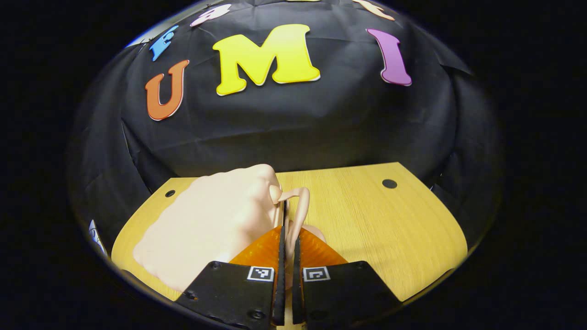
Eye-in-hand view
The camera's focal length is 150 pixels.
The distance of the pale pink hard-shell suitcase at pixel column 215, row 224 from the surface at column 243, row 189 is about 0.060 m.
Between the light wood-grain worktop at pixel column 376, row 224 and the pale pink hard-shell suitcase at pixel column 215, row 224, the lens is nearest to the pale pink hard-shell suitcase.
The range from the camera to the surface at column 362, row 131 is 0.427 m.
